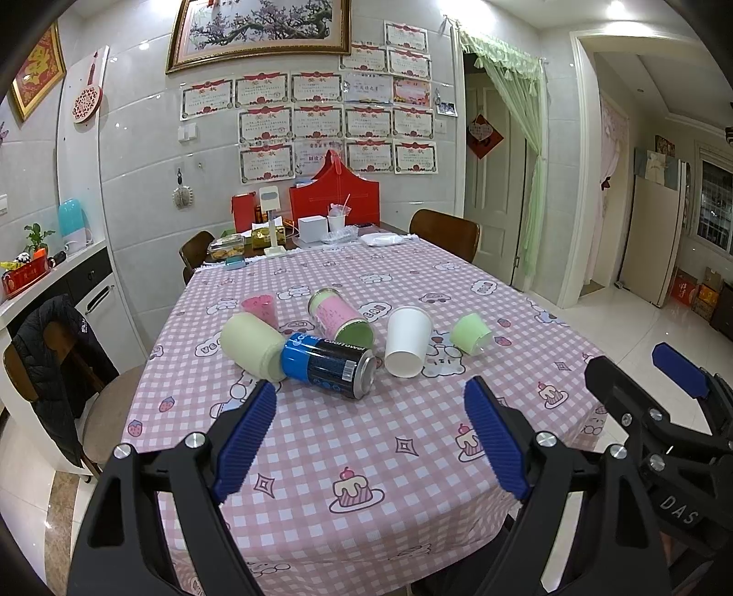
Guess how far the white paper cup at (407,342) is from the lens. I need it in cm. Answer in a sentence.
From where the picture was taken, the white paper cup at (407,342) is about 37.8 cm away.
Estimate the real-world distance between the pale yellow cup at (252,345) and the pink checked tablecloth at (366,435). I need it in cm. Answer in a sentence.
The distance from the pale yellow cup at (252,345) to the pink checked tablecloth at (366,435) is 19.0 cm.
What depth does the camera see the pink checked tablecloth at (366,435) at? I need it in cm. Answer in a sentence.
Seen from the camera, the pink checked tablecloth at (366,435) lies at a depth of 30.3 cm.
Compare the depth of the red bag at (334,196) and the blue can at (330,366); which is closer to the camera? Answer in a sentence.
Between the red bag at (334,196) and the blue can at (330,366), the one that comes first in depth is the blue can.
distance the white paper cup at (407,342) and the red bag at (334,196)
I need it in cm. Answer in a sentence.
The actual distance between the white paper cup at (407,342) and the red bag at (334,196) is close to 102.4 cm.
What's the range from the camera to the pink-and-green jar at (339,316)? I need it in cm. Answer in a sentence.
The camera depth at the pink-and-green jar at (339,316) is 42.0 cm.
